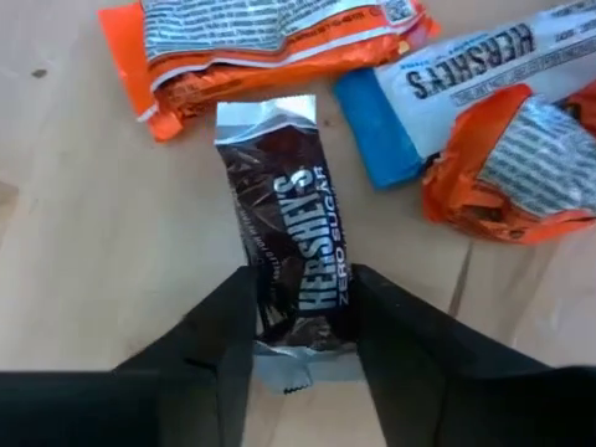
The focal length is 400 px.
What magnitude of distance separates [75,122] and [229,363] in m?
0.10

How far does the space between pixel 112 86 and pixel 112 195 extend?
34 mm

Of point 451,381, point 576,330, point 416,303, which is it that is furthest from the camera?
point 576,330

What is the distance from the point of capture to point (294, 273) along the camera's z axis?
9.3 centimetres

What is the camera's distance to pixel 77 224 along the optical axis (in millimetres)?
117

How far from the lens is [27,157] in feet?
0.39

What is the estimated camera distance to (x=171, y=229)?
0.378ft

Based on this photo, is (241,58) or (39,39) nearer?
(241,58)

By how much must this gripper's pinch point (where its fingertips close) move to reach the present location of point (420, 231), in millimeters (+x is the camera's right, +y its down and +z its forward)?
(29, -16, 1)

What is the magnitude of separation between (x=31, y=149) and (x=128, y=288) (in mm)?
54

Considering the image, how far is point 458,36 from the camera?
11.4 cm

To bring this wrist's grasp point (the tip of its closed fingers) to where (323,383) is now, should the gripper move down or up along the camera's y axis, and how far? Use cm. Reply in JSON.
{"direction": "down", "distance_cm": 2.5}

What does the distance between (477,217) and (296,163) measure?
0.04 m

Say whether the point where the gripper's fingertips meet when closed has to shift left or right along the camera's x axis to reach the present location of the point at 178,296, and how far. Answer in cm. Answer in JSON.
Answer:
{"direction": "left", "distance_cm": 3.8}

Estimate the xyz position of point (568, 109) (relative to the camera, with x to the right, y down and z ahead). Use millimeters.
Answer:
(63, -27, 97)

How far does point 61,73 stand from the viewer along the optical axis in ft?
0.40

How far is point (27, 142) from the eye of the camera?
0.395 feet

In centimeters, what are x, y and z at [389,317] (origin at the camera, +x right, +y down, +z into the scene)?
(1.7, 1.8, 7.8)

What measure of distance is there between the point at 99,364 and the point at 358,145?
9.6 centimetres

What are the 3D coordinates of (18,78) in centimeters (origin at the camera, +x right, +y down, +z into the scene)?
(-9.0, -4.6, 12.2)

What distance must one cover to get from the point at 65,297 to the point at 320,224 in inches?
3.20

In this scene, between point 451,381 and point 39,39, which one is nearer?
point 451,381

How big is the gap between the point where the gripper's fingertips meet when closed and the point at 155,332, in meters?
0.05

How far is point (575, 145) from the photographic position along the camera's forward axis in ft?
0.29

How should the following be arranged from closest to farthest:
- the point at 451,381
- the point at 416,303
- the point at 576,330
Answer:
the point at 451,381 → the point at 416,303 → the point at 576,330

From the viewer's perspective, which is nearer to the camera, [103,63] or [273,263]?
[273,263]

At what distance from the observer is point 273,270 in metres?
0.09
